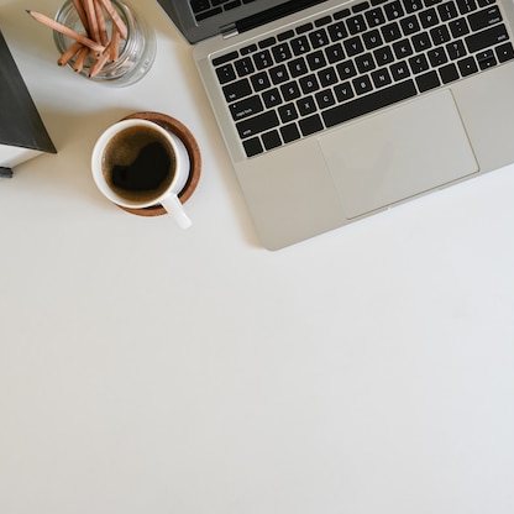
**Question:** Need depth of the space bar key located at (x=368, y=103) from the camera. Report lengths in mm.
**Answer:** The space bar key located at (x=368, y=103) sits about 997 mm away.

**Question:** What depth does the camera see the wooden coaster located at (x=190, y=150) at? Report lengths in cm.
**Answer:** Depth: 100.8 cm.

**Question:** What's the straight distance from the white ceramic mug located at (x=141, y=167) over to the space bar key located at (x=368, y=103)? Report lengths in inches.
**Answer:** The distance is about 8.8 in.

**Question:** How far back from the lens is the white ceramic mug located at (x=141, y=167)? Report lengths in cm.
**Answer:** 98.9 cm or so.

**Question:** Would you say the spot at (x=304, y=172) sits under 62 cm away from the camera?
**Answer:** no

